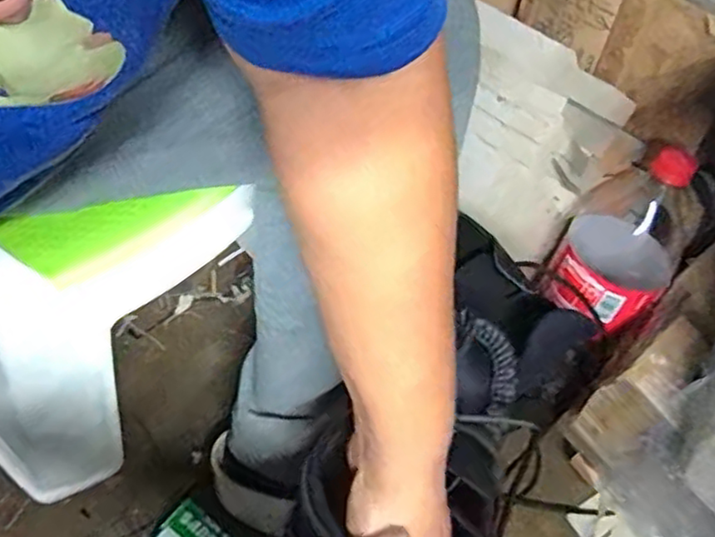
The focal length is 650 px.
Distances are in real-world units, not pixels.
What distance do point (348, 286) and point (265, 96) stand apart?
0.318 feet

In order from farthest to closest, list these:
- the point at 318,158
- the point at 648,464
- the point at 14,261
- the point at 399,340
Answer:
the point at 648,464 → the point at 14,261 → the point at 399,340 → the point at 318,158

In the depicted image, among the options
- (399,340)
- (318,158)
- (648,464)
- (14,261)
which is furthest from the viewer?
(648,464)

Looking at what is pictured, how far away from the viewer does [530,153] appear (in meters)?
0.621

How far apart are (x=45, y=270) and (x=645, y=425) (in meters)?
0.439

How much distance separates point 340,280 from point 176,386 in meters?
0.391

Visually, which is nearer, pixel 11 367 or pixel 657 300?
pixel 11 367

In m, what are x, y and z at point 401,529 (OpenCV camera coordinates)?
(0.022, 0.129, 0.350)

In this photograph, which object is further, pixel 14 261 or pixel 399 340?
pixel 14 261

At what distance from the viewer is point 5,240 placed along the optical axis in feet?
1.312

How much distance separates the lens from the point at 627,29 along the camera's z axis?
0.540m

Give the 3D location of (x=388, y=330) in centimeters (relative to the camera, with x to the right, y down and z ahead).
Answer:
(1.4, 2.7, 31.4)

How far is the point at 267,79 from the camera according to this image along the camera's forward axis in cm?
27.8

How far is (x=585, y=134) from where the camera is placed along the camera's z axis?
59.3cm

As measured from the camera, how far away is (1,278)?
401 mm

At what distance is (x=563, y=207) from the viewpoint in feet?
2.038

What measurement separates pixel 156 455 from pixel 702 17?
0.592 metres

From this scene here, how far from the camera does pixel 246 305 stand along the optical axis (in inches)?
28.24

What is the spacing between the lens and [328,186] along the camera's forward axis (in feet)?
0.937

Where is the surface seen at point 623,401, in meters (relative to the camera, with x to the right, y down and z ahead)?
(0.204, 0.098, 0.520)

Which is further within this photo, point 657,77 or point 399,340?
point 657,77

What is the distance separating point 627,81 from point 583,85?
0.037m

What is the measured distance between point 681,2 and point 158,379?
57.4 centimetres
